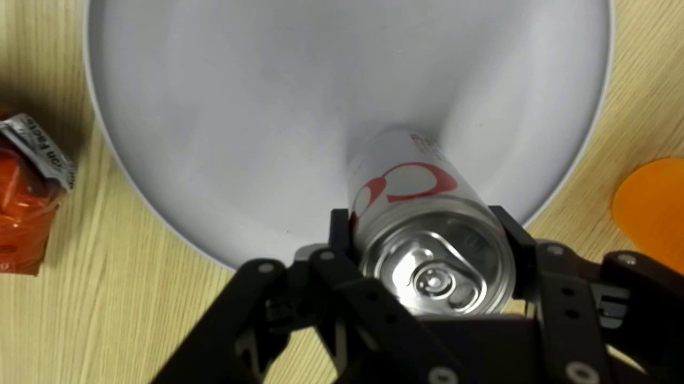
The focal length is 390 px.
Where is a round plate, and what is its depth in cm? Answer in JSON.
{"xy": [246, 87], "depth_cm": 21.1}
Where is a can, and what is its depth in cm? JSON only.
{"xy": [430, 243], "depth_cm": 13.5}
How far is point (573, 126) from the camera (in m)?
0.22
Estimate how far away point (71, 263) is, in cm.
26.9
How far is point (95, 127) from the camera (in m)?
0.22
